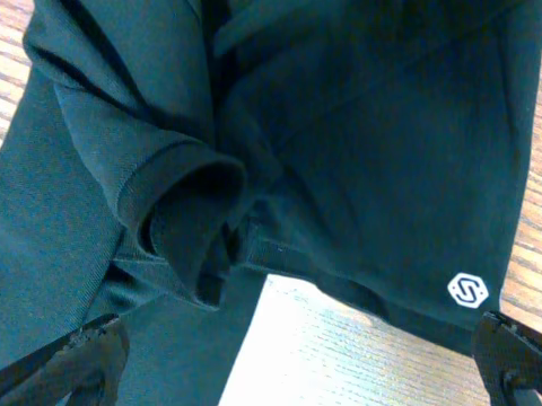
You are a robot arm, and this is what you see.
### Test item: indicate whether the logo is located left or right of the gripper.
Measured against the claw, the logo lies right.

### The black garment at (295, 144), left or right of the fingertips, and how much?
The lateral shift required before the jaws line up with the black garment is 0.1 inches left.

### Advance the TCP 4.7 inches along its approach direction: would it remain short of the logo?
No.

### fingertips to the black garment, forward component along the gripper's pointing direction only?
The along-axis distance from the fingertips to the black garment works out to 4.0 inches.

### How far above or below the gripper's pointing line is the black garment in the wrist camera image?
Relative to where the jaws point in the wrist view, the black garment is 0.8 inches up.

